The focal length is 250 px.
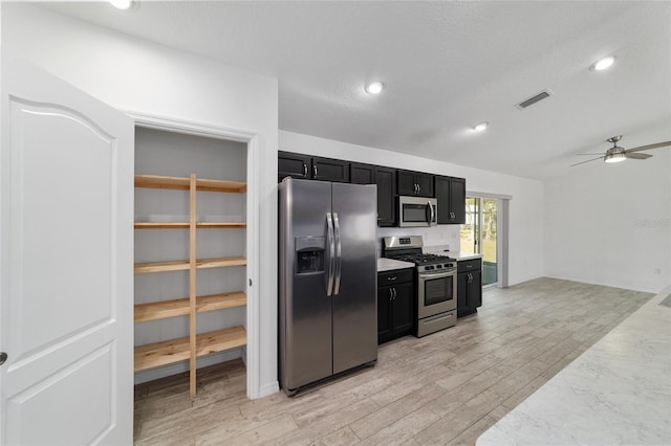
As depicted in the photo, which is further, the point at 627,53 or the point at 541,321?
the point at 541,321

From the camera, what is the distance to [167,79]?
1.81m

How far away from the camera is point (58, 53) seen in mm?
1521

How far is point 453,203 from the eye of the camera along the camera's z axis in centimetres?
429

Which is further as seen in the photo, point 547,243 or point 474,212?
point 547,243

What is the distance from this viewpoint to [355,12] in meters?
1.66

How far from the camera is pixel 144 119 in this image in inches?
67.4

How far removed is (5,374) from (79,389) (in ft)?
1.32

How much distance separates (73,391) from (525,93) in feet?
14.7

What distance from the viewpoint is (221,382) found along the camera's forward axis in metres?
2.31

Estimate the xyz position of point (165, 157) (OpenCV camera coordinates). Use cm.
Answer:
(-163, -63, 235)

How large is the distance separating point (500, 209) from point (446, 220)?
8.70 feet

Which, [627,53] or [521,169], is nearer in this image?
[627,53]

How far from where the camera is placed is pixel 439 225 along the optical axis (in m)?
4.52

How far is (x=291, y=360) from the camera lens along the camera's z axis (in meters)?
2.08

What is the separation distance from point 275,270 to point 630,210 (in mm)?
7732

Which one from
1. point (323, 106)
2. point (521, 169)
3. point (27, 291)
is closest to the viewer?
point (27, 291)

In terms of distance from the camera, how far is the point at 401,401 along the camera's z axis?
2076 mm

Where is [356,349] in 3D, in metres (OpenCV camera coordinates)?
(0.21, 1.25, 2.43)

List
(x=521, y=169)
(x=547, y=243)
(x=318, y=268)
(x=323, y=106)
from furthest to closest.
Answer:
1. (x=547, y=243)
2. (x=521, y=169)
3. (x=323, y=106)
4. (x=318, y=268)

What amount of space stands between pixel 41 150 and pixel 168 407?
2.03 meters

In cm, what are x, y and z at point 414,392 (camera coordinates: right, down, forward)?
(71, 151, 220)

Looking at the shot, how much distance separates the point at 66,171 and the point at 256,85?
1464 mm
